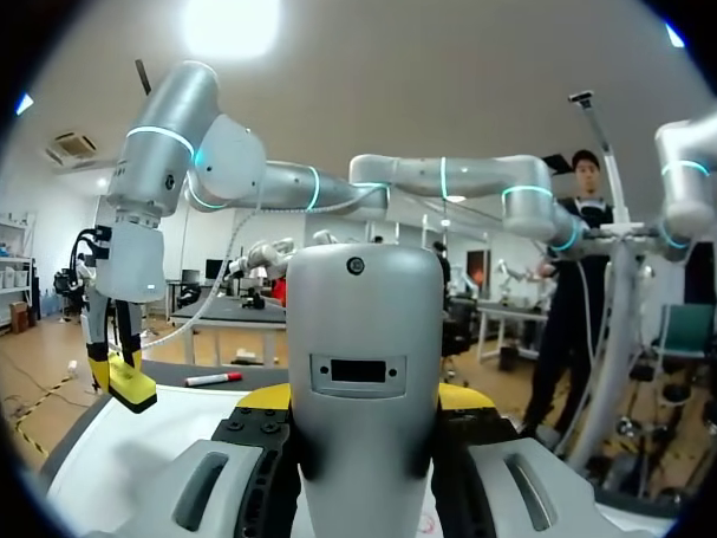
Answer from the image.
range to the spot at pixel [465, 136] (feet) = 7.6
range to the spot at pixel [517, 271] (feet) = 10.5
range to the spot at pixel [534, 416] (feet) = 3.4
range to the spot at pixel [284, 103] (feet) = 6.5
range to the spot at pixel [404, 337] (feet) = 0.2
